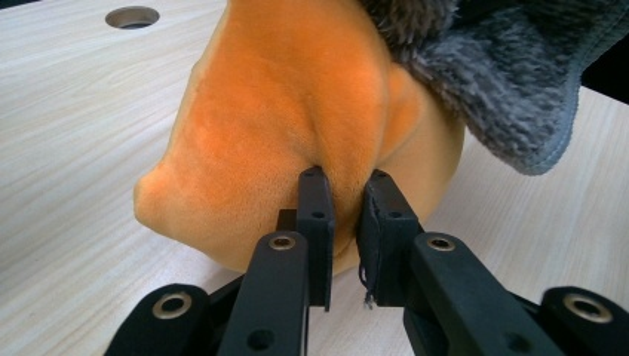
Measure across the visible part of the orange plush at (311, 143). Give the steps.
Real size ≈ 11.3 cm
Edges: (190, 82), (434, 206)
Size in pixels = √((434 - 190)² + (206 - 82)²) = 274 px
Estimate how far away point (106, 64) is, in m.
0.268
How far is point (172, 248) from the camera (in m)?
0.171
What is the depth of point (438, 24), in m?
0.090
